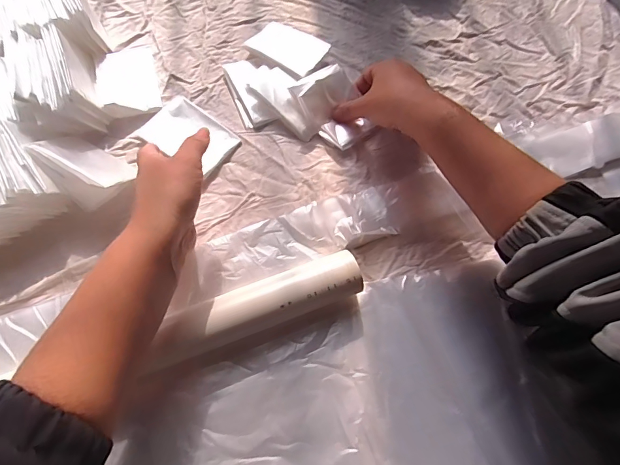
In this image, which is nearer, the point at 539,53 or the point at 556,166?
the point at 556,166

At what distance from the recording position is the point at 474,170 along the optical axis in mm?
330

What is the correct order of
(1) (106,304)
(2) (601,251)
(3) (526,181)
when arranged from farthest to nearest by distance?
(3) (526,181), (2) (601,251), (1) (106,304)

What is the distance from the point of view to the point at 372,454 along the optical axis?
331 mm

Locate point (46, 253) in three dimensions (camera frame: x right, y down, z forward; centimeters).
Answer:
(-25.0, 1.9, 35.5)

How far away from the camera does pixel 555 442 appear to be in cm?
34.9

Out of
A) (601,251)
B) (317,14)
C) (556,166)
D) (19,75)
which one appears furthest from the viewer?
(317,14)

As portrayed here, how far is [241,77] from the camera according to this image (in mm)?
436

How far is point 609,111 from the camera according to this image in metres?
0.486

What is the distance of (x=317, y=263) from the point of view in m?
0.345

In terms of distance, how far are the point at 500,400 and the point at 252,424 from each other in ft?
0.693

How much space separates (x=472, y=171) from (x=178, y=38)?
0.361 m

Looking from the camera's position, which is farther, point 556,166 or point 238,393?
point 556,166

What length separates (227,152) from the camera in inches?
16.01

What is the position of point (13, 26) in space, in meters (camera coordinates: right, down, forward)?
(-0.299, -0.208, 0.367)

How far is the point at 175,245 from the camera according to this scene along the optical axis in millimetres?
270

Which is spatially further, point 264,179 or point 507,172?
point 264,179

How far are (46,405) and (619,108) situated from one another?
2.039 feet

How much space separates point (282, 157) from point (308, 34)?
0.170m

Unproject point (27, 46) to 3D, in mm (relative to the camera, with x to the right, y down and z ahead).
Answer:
(-280, -185, 363)

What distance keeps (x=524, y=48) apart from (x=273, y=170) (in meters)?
0.360

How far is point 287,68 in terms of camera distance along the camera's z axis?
1.428 feet

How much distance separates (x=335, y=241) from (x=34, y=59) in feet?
1.116
